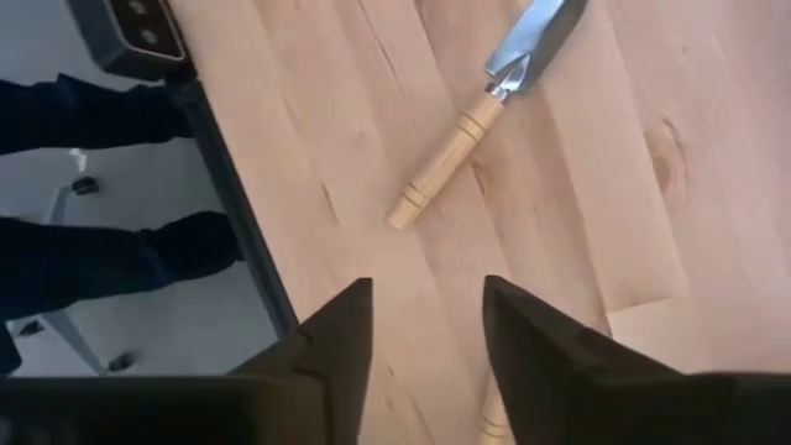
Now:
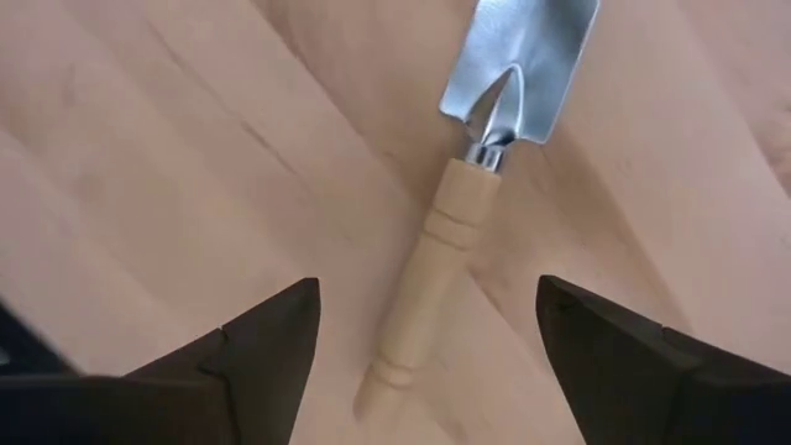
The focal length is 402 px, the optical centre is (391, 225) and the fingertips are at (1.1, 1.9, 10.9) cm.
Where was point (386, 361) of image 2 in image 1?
[411, 186]
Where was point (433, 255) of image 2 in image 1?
[456, 135]
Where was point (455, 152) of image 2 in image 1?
[484, 88]
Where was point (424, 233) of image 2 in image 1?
[455, 125]
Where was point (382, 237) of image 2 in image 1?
[432, 127]
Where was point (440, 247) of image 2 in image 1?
[461, 133]
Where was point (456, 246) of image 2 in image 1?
[470, 134]
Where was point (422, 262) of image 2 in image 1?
[449, 138]
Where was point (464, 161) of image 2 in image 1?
[487, 92]
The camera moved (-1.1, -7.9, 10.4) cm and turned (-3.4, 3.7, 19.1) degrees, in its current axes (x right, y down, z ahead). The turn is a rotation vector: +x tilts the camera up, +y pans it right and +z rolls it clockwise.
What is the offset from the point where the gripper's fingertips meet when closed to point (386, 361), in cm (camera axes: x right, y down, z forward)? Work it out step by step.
Match in image 1: (411, 186)
Lens distortion: small
Corrected for the turn = (411, 186) rotated by (3.4, -3.7, -19.1) degrees = (368, 162)
Disparity in y = 162 - 361 = -199 px
Pixels from centre = 162 - 225 = -63 px
Depth = (focal length × move down - pixels from centre × move ahead) / disparity = (402 × (-7.9) - (-63) × 10.4) / (-199) = (-3175.8 - (-655.2)) / (-199) = -2520.6 / (-199) = 12.7 cm
Right of the camera = (x - centre x) × depth / focal length = (386 - 391) × 12.7 / 402 = -0.2 cm
Down from the camera = (y - centre y) × depth / focal length = (361 - 225) × 12.7 / 402 = 4.3 cm
From the fingertips = (right, down, depth) - fingertips = (-0.2, 4.3, 12.7) - (1.1, 1.9, 10.9) = (-1.3, 2.4, 1.8) cm
Between the fingers? no
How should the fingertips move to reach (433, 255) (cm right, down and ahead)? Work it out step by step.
Match in image 1: (456, 135)
Lens distortion: small
Corrected for the turn = (456, 135) rotated by (3.4, -3.7, -19.1) degrees = (394, 98)
Disparity in y = 98 - 255 = -157 px
Pixels from centre = 98 - 225 = -127 px
Depth = (focal length × move down - pixels from centre × move ahead) / disparity = (402 × (-7.9) - (-127) × 10.4) / (-157) = (-3175.8 - (-1320.8)) / (-157) = -1855 / (-157) = 11.8 cm
Right of the camera = (x - centre x) × depth / focal length = (433 - 391) × 11.8 / 402 = 1.2 cm
Down from the camera = (y - centre y) × depth / focal length = (255 - 225) × 11.8 / 402 = 0.9 cm
From the fingertips = (right, down, depth) - fingertips = (1.2, 0.9, 11.8) - (1.1, 1.9, 10.9) = (0.1, -1.0, 0.9) cm
Between the fingers? maybe
